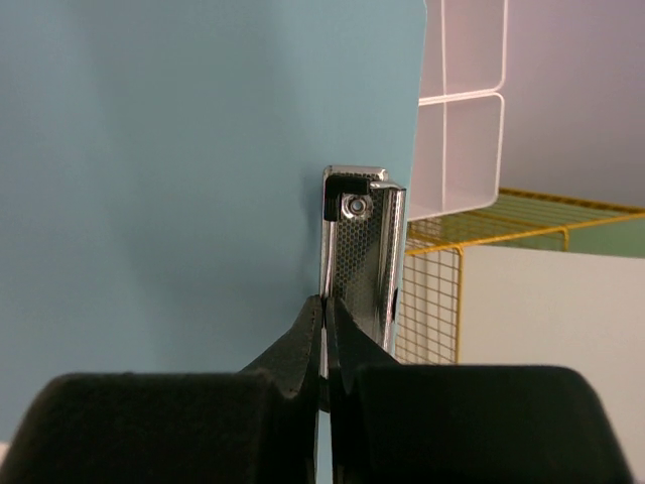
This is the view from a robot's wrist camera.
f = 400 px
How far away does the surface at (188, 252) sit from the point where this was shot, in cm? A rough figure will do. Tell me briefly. The surface at (188, 252) appears at a camera distance of 15 cm.
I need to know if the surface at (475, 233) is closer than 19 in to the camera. yep
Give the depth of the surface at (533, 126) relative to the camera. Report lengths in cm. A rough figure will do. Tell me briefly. The distance between the lens and the surface at (533, 126) is 43 cm.
